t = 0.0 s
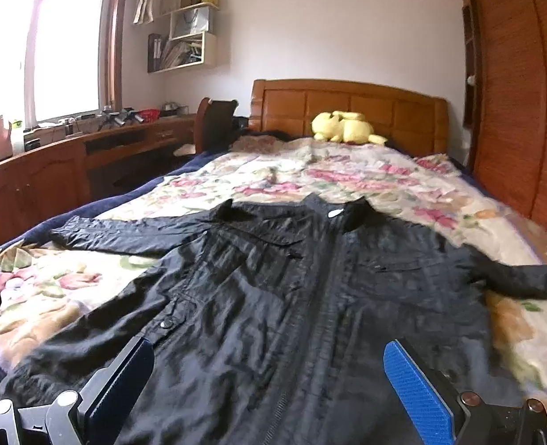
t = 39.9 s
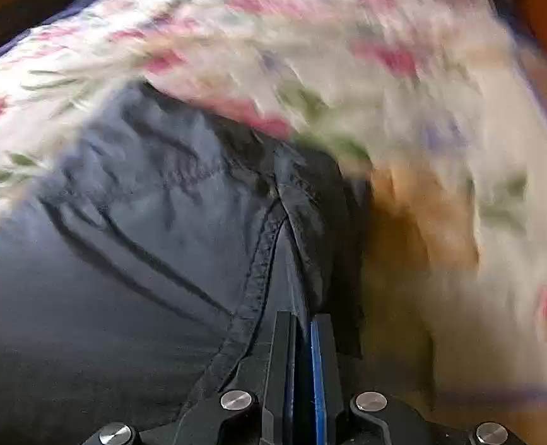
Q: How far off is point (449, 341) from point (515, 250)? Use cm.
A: 14.7 cm
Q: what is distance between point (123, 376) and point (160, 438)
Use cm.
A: 9.0 cm
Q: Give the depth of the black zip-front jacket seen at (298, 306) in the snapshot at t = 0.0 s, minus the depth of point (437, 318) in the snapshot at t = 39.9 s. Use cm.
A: 4.8 cm
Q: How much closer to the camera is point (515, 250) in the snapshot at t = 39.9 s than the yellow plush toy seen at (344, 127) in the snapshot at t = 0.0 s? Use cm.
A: 123.1 cm
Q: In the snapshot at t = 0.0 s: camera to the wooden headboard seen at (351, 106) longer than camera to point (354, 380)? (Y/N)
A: Y
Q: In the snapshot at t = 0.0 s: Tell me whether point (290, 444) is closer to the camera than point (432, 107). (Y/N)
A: Y
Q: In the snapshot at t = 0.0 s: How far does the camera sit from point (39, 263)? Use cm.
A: 41.1 cm
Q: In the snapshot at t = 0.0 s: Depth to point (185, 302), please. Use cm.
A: 32.2 cm
